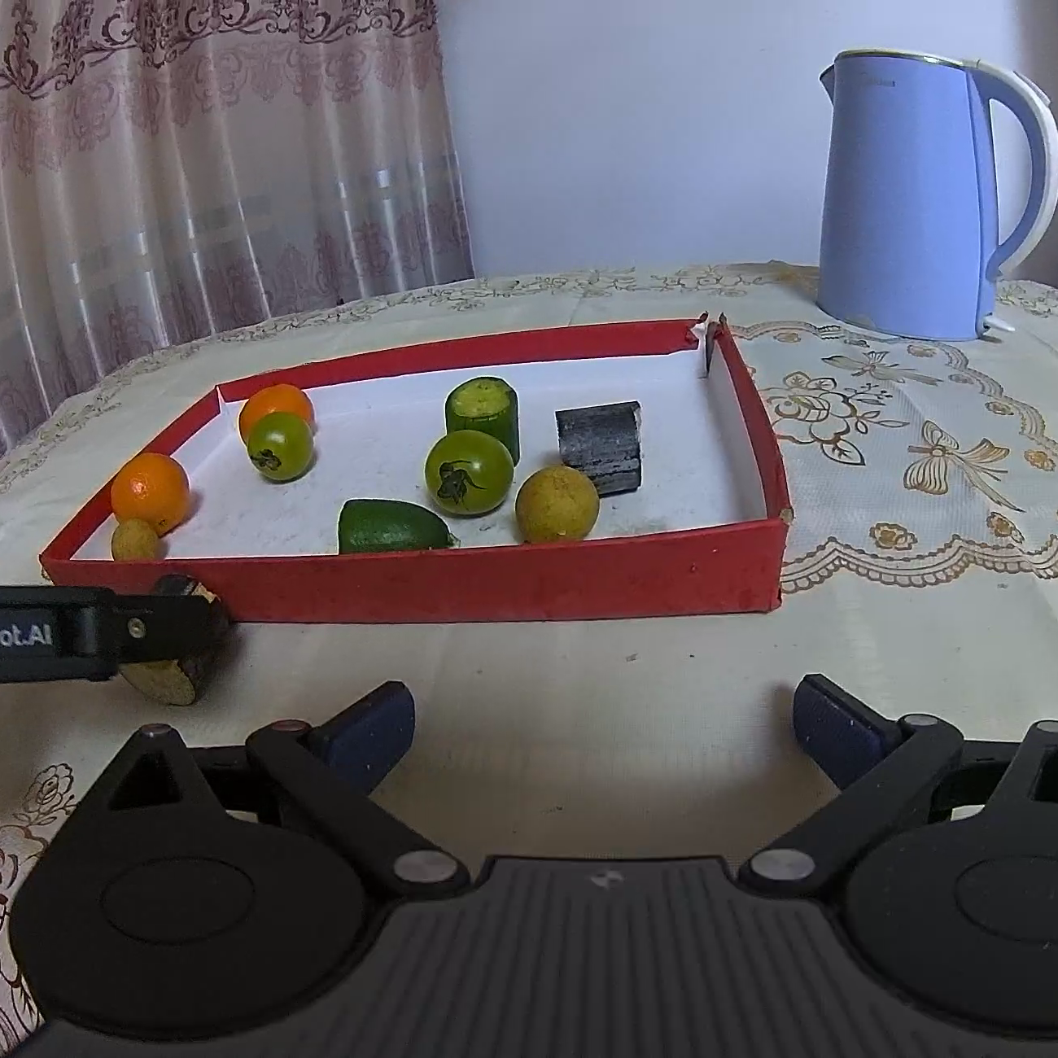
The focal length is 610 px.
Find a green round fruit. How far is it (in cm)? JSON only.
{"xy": [468, 468], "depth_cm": 21.9}
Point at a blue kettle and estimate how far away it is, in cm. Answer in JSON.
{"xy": [911, 255], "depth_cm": 37.3}
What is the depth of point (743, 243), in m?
0.999
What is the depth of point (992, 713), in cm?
14.3
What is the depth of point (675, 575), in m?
0.174
